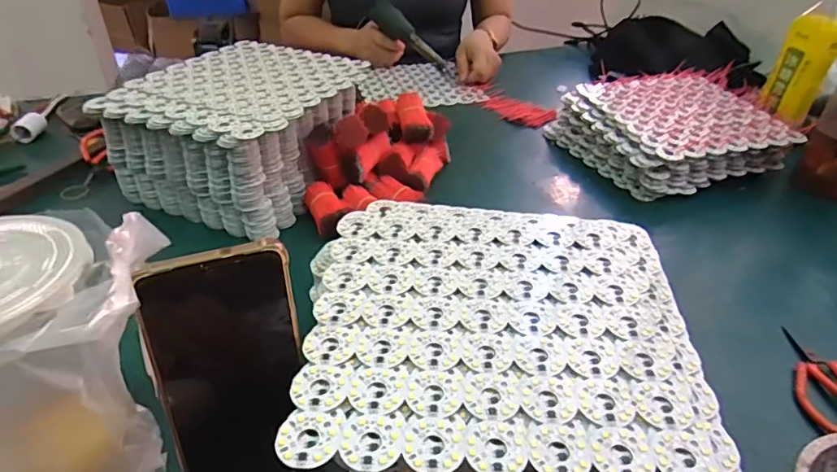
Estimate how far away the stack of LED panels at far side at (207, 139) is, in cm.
65.2
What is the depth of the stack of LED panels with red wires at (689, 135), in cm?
72.9
